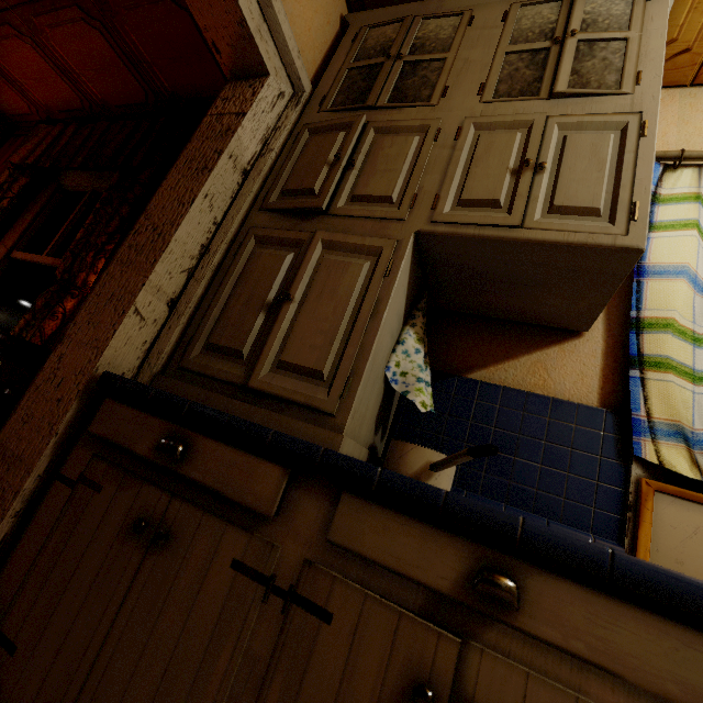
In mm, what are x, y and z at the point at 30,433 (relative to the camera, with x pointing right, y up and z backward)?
(-922, -235, -1009)

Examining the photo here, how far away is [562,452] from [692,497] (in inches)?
13.1

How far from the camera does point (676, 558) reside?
989mm

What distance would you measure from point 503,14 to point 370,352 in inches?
61.2

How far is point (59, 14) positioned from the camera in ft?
7.91

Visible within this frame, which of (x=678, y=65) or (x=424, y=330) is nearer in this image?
(x=424, y=330)

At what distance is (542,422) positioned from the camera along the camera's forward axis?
1240mm

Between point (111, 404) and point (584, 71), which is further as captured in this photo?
point (584, 71)

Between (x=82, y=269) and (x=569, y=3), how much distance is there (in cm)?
275

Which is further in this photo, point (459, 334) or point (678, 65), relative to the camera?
point (678, 65)

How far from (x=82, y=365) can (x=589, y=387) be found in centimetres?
168

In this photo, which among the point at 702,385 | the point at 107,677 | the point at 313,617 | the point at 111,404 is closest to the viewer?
the point at 313,617

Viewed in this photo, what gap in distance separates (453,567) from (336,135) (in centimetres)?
147

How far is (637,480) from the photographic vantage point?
109 centimetres

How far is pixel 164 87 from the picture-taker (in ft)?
8.79

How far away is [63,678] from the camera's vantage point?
0.73 meters

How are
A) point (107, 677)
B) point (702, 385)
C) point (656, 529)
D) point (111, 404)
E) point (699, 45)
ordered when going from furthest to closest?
point (699, 45) → point (702, 385) → point (656, 529) → point (111, 404) → point (107, 677)

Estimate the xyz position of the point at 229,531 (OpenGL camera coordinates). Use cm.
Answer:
(-26, -39, -76)

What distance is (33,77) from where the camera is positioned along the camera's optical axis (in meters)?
3.05

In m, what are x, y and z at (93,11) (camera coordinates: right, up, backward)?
(-1.69, 2.23, -2.31)

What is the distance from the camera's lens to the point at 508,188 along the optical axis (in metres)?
1.10

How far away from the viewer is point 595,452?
1.16 metres

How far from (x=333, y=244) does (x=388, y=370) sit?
0.46 m
